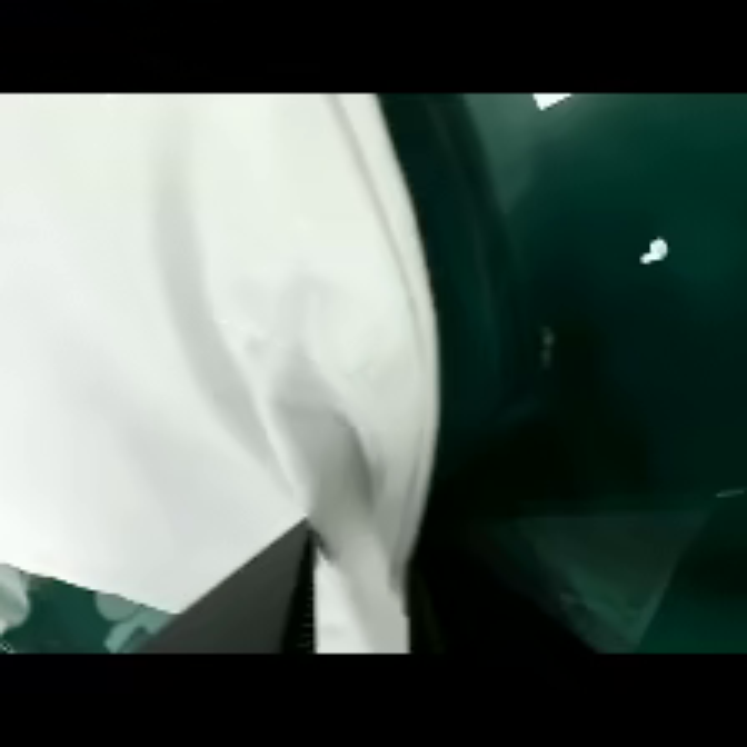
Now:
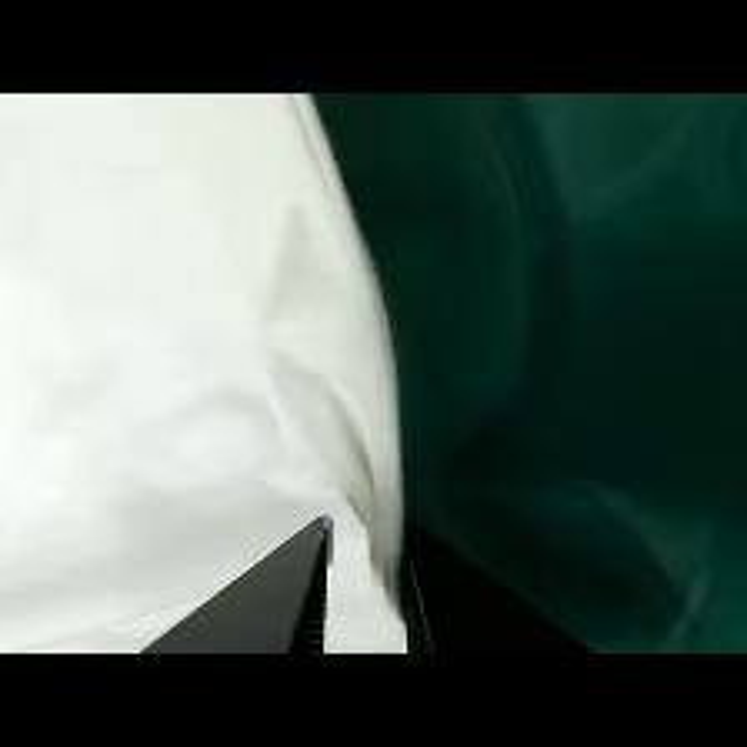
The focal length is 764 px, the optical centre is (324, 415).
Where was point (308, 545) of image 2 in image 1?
moved
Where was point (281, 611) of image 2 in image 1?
on the gripper
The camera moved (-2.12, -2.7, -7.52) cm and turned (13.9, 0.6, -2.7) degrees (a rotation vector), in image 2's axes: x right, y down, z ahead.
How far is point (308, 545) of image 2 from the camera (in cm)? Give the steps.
In image 1: it moved, so can't triangulate
Depth by eye: about 17.4 cm
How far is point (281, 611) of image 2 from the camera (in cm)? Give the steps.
In image 1: it moves with the camera, so can't triangulate
Depth by eye: about 14.3 cm
